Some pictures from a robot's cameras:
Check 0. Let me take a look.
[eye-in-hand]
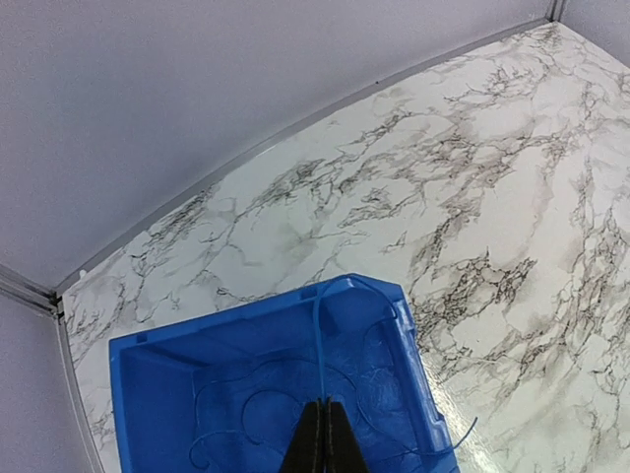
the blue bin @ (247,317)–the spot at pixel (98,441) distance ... 30 cm
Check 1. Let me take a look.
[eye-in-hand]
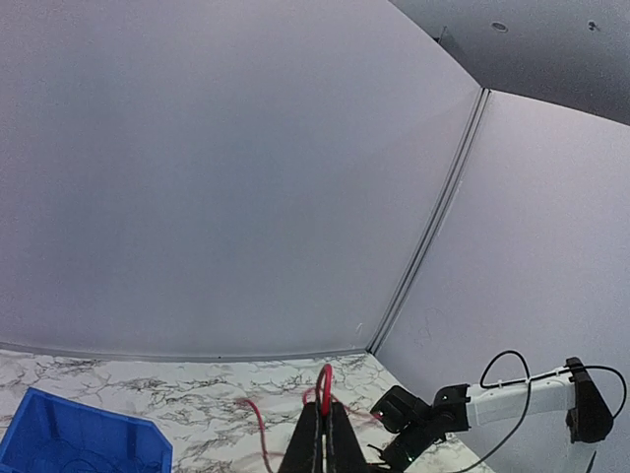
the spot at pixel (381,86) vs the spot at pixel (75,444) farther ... the spot at pixel (381,86)
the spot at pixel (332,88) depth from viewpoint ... 64 cm
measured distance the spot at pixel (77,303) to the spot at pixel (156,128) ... 38 cm
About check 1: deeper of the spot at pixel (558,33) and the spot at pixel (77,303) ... the spot at pixel (558,33)
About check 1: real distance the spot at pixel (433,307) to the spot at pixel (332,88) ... 69 cm
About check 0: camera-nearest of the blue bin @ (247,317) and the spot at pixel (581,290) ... the blue bin @ (247,317)
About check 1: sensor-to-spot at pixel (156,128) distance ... 50 cm
